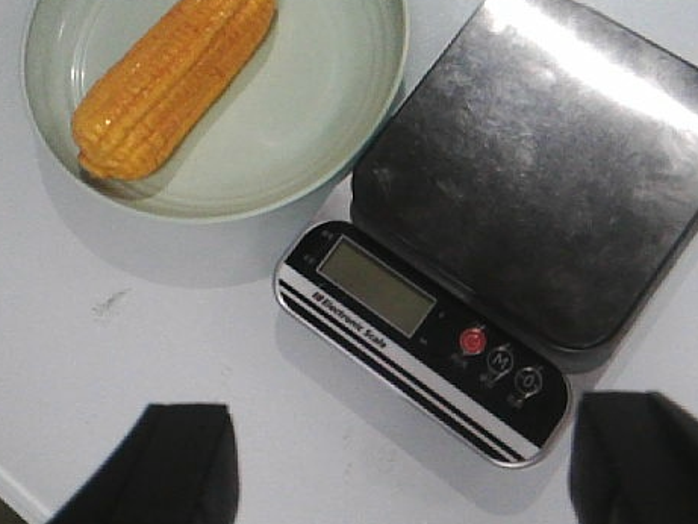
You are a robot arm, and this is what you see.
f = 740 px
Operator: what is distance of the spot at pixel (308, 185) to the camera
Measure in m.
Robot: 0.348 meters.
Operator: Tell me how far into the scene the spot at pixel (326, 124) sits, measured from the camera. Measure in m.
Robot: 0.377 meters.
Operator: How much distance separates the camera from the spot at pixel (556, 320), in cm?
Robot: 30.8 centimeters.
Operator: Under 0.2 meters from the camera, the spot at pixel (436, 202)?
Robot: No.
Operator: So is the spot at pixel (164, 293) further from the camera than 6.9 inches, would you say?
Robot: Yes.
